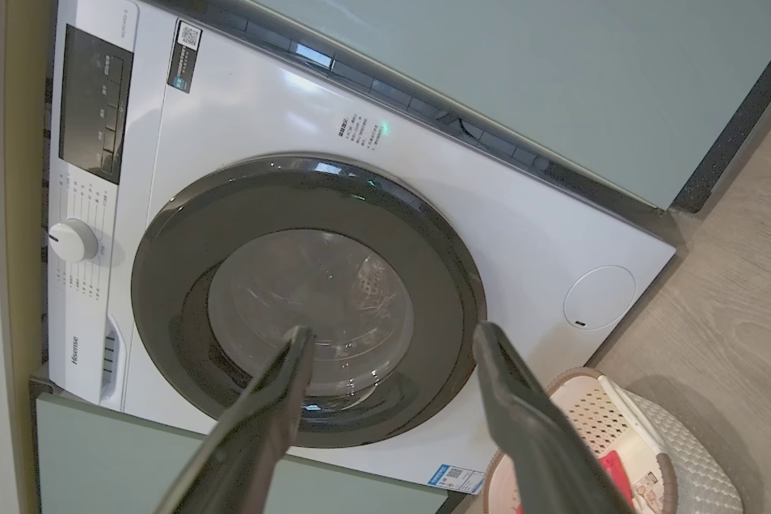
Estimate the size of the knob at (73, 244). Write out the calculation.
Actual size ≈ 5.2 cm
Opposite edges: (66, 220), (79, 260)
Apparent size = √((79 − 66)² + (260 − 220)²) = 42 px
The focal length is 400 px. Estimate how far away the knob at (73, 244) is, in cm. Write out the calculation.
Depth = focal length × actual size / apparent size = 400 × 5.2 / 42 = 49.5 cm
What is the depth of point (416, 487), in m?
0.790
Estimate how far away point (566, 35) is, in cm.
44.1
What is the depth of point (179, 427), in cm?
66.7
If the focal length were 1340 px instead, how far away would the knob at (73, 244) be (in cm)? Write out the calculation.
Depth = focal length × actual size / apparent size = 1340 × 5.2 / 42 = 165.9 cm
